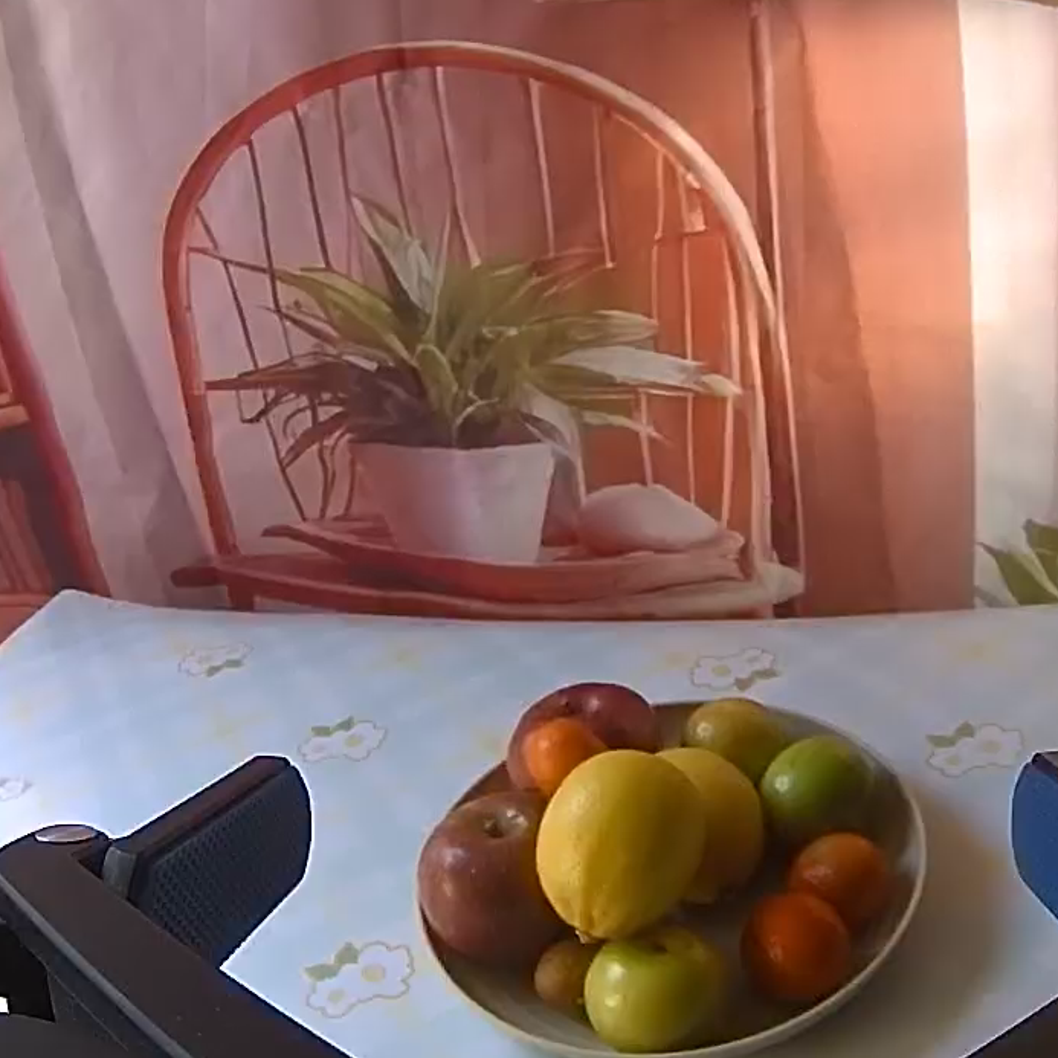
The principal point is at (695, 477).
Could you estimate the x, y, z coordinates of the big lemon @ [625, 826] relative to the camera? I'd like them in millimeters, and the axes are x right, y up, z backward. (-10, -106, -356)
